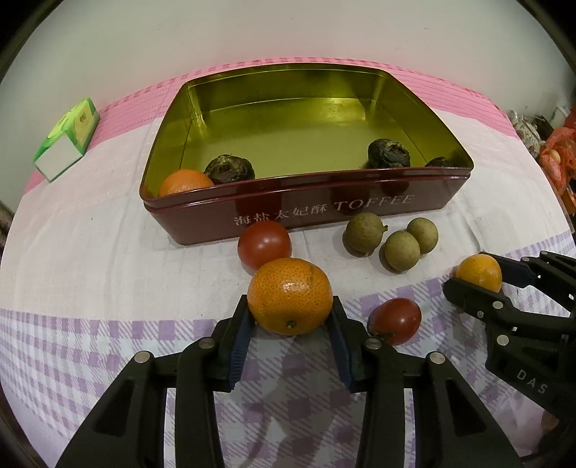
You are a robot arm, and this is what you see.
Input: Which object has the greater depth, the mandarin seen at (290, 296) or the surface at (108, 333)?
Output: The surface at (108, 333)
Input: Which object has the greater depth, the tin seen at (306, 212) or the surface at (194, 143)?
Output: The surface at (194, 143)
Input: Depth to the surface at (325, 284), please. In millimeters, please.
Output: 101 millimeters
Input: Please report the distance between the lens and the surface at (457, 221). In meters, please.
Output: 0.154 meters
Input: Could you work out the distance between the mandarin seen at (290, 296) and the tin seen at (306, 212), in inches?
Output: 2.3 inches
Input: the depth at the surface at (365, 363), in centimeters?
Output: 7.0 centimeters
